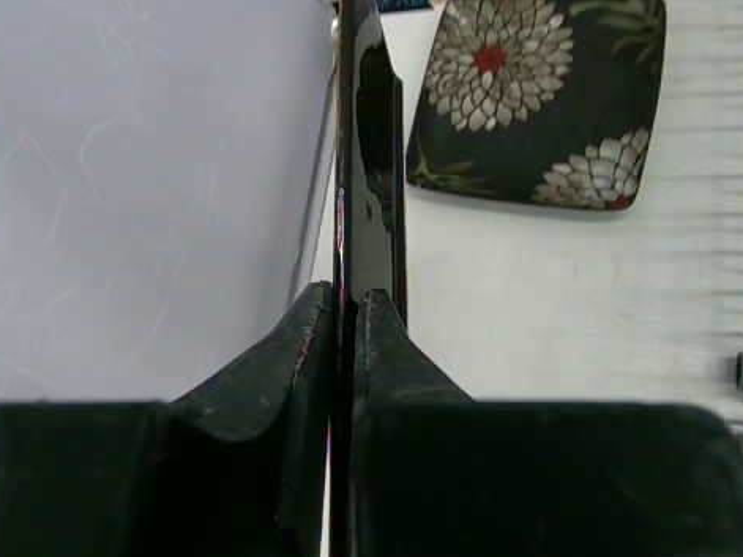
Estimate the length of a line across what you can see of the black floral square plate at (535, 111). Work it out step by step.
Real span ≈ 19.3 cm
Edges: (425, 78), (655, 105)
Apparent span = √((655 − 425)² + (105 − 78)²) = 232 px
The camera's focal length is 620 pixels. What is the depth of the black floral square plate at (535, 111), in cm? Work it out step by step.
Distance = focal length × real span ÷ apparent span = 620 × 19.3 ÷ 232 = 51.6 cm
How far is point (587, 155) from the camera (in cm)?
49.2
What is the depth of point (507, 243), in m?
0.506
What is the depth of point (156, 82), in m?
0.437
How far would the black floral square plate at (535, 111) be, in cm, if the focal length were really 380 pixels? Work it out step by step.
Distance = focal length × real span ÷ apparent span = 380 × 19.3 ÷ 232 = 31.6 cm
